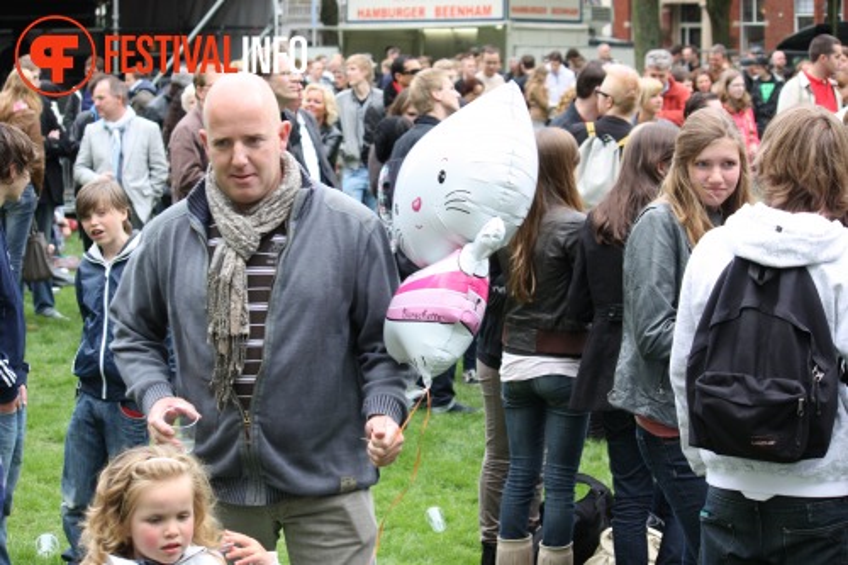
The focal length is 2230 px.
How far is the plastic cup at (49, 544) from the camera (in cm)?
1069.1
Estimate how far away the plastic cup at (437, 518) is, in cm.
1128.1
